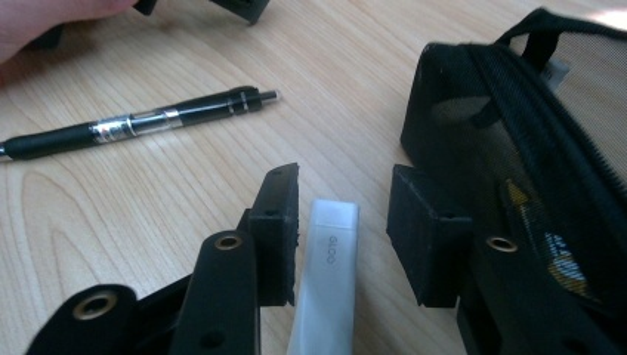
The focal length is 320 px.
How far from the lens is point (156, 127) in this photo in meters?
0.165

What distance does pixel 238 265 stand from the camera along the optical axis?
6.3 centimetres

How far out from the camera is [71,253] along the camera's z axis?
0.136 m

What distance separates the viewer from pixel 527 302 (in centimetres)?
5.3

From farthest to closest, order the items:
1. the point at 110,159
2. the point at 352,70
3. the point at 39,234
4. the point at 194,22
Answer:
the point at 194,22 > the point at 352,70 > the point at 110,159 > the point at 39,234

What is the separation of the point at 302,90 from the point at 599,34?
0.129 meters

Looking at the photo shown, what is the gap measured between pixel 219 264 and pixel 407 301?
9.2 centimetres

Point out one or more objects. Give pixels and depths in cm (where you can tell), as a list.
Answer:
- black pen (141,122): 16.2 cm
- small white translucent bar (326,274): 11.3 cm
- black mesh pouch (518,148)

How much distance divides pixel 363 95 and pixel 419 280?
0.127m

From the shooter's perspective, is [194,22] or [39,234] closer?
[39,234]

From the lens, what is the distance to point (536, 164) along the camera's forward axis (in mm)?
77

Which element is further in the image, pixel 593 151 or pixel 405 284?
pixel 405 284

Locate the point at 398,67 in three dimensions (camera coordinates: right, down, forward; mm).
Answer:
(52, -67, 197)

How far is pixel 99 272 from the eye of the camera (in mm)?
132

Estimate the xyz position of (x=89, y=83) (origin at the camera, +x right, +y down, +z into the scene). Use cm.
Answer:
(-13.1, -5.5, 18.7)

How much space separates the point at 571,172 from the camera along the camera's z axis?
0.234 feet

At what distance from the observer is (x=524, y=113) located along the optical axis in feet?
0.278

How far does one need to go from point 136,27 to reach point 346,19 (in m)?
0.142
